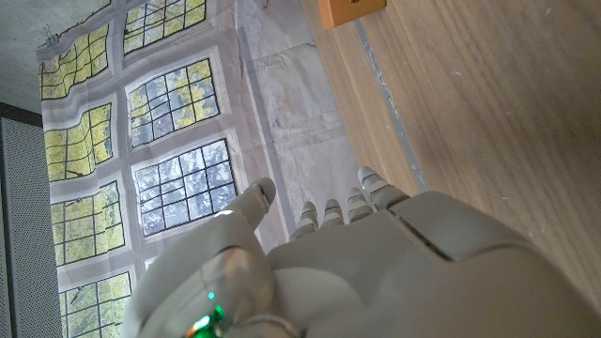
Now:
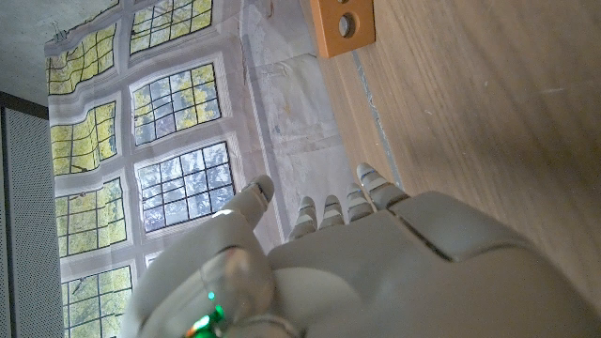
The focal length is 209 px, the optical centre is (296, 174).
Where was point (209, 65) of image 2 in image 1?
[205, 60]
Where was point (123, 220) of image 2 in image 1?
[121, 224]
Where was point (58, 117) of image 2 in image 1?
[52, 122]
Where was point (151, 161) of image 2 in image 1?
[149, 162]
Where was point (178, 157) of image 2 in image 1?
[177, 157]
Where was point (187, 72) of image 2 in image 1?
[183, 69]
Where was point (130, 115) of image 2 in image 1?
[126, 117]
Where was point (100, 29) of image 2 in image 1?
[93, 30]
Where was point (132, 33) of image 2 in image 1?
[125, 32]
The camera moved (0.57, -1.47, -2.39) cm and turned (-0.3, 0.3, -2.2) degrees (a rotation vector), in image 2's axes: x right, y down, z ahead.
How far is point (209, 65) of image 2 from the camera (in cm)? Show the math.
In image 1: (205, 60)
Lens distortion: small, but non-square pixels can throw off triangulation
Estimated depth ≈ 60.0 cm
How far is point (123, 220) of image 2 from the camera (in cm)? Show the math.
In image 1: (121, 224)
Lens distortion: small
With the camera's turn undone = (121, 224) rotated by (0.3, -0.3, 2.2) degrees = (118, 216)
Disparity in x = 118 − 123 = -5 px, too small to triangulate
Estimated depth ≈ 58.0 cm
